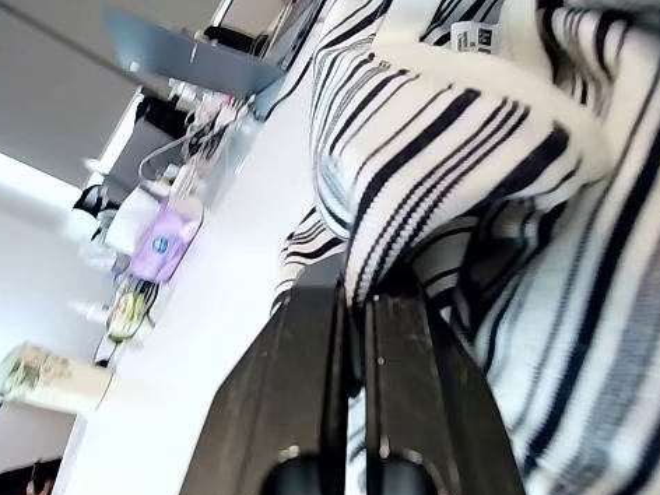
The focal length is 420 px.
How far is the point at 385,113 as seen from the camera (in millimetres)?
89

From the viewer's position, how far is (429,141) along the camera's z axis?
0.260 feet

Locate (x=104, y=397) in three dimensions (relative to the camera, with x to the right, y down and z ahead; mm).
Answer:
(-364, 244, 729)

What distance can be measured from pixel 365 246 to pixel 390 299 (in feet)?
0.037

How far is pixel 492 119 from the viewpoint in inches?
3.05

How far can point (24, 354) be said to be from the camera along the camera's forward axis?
2.231 feet

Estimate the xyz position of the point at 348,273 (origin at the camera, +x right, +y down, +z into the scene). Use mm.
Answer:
(3, 5, 76)

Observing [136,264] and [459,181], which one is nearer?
[459,181]

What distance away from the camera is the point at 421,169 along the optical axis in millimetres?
77

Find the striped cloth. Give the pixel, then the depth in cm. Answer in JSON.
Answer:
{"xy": [382, 228], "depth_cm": 7.6}

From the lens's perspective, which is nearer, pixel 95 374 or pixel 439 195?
pixel 439 195

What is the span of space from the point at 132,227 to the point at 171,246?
0.253 ft

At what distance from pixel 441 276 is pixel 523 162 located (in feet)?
0.088

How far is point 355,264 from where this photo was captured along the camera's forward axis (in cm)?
7.6

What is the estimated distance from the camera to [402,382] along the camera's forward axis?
6.0cm

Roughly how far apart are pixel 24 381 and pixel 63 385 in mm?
50

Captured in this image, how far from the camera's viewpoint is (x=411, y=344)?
6.5 cm
